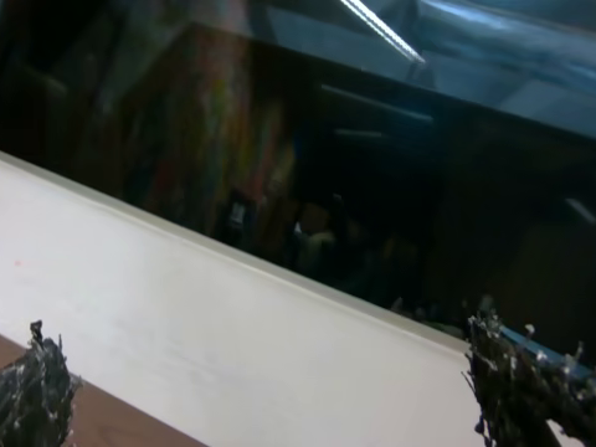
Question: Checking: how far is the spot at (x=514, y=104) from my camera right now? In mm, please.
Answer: 833

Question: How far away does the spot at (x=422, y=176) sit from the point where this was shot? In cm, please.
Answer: 83.4

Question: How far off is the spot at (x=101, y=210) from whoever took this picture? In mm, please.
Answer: 830

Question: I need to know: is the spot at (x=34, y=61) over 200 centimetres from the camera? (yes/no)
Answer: no

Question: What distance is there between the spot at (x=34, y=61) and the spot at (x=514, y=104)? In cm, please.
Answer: 108.6

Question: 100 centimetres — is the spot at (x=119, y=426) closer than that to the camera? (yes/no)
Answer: yes

